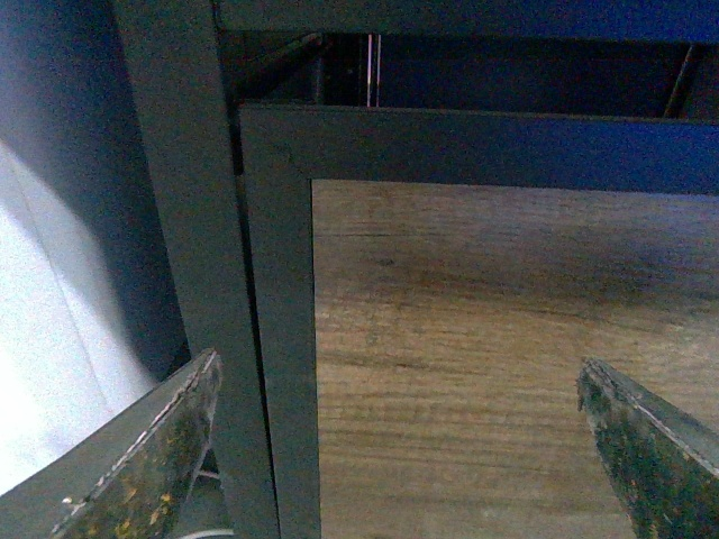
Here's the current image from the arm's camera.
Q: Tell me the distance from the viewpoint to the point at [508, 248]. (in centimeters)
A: 21.8 centimeters
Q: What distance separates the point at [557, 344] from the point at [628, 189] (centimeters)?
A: 9.6 centimeters
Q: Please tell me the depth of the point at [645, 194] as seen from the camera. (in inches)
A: 7.8 inches
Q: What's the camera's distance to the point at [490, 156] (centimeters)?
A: 18.0 centimeters
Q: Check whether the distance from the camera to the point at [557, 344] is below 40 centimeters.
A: yes
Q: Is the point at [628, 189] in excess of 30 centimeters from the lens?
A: no
